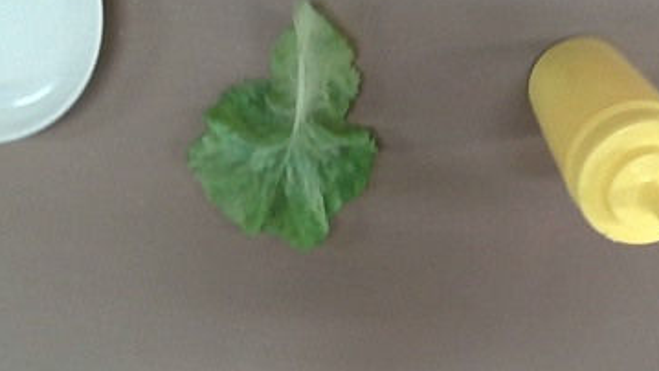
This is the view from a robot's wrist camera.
Q1. If the robot pushed the yellow squeeze bottle at column 634, row 158 sideways toward the lettuce leaf at column 279, row 158, would it push to the left or right, as seen by the camera?
1. left 2. right
A1. 1

Q2. If the yellow squeeze bottle at column 634, row 158 were stacked directly on top of the lettuce leaf at column 279, row 158, which way would the yellow squeeze bottle at column 634, row 158 have to shift sideways in the image: left or right?
1. left 2. right
A2. 1

Q3. If the camera were focused on the yellow squeeze bottle at column 634, row 158, would switching to the lettuce leaf at column 279, row 158 mean focusing farther away?
1. no 2. yes
A3. 2

